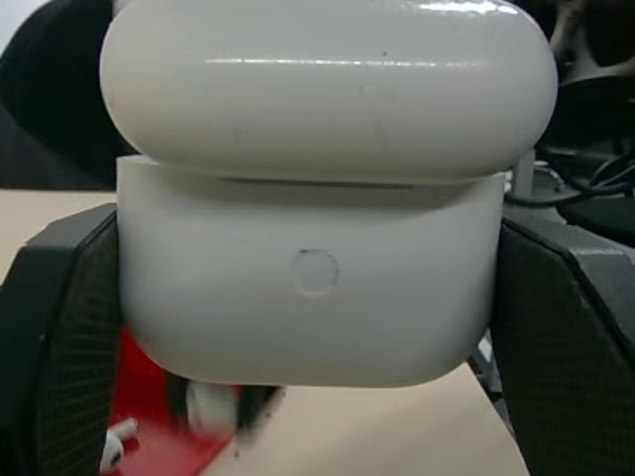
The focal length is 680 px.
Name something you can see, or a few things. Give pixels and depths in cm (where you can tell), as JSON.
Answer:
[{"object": "seated person", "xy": [59, 66]}, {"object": "case", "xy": [310, 236], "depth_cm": 8.5}]

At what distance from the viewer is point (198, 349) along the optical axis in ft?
0.289

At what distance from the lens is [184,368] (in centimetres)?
9.0

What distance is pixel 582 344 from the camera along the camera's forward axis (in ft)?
0.236

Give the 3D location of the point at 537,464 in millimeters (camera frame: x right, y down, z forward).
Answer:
(25, 26, 82)

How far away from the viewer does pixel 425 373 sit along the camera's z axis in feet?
0.295

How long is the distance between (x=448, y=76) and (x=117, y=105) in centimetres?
3.9

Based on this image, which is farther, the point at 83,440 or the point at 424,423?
the point at 424,423

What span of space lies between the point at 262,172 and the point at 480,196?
1.10 inches

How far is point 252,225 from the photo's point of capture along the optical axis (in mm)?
85

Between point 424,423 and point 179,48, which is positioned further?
point 424,423

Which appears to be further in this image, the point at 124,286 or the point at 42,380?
the point at 124,286

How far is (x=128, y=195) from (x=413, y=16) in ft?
0.138

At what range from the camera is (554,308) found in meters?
0.079

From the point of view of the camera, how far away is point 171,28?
0.077 m

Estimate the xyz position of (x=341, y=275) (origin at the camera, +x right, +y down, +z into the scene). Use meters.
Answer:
(0.003, 0.005, 0.086)

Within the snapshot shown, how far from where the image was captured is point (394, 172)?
0.081m
